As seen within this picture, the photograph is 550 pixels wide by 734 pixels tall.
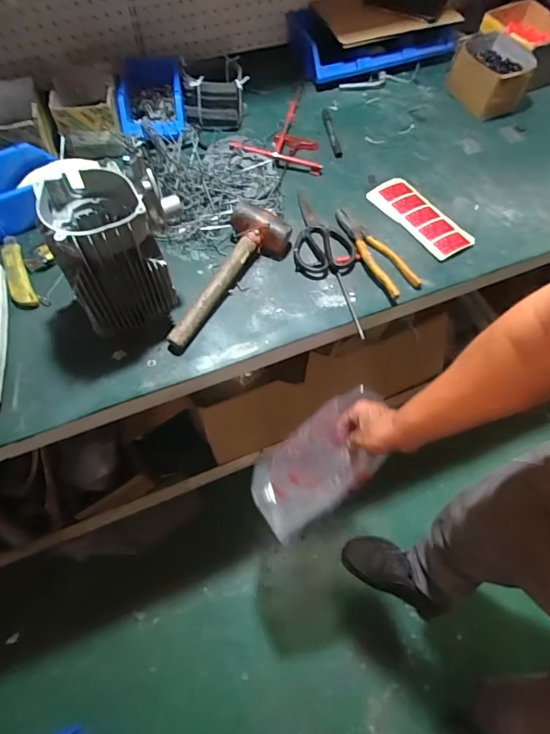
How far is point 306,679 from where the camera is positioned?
105.5 centimetres

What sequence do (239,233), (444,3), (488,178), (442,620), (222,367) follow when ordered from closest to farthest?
(222,367)
(239,233)
(488,178)
(444,3)
(442,620)

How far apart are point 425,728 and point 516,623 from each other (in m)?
0.319

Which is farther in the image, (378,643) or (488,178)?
(378,643)

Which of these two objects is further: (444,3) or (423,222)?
(444,3)

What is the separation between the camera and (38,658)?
1050 mm

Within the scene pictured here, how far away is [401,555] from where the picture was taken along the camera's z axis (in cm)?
112.0

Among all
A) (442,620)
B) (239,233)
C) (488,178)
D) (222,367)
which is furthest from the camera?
(442,620)

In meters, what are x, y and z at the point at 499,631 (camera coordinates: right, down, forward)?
(0.541, 0.636, 1.066)

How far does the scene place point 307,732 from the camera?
3.314 ft

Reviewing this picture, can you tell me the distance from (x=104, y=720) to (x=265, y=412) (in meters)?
0.789

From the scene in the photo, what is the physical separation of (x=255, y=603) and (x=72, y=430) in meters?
0.762

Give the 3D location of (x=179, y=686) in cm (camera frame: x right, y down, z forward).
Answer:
(-22.5, 75.7, 105.0)

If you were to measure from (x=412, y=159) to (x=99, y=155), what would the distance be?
61.4 centimetres

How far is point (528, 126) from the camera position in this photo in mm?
939

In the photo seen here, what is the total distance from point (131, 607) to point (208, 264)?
2.968 ft

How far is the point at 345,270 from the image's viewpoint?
725 mm

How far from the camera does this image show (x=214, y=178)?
79.8cm

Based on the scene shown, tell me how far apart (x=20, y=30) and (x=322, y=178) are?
0.643m

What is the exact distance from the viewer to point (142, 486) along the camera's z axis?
1.141 metres

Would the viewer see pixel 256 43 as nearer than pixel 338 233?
No

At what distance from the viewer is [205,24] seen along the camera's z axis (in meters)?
0.963

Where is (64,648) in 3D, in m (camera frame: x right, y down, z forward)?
(-0.507, 0.679, 1.068)
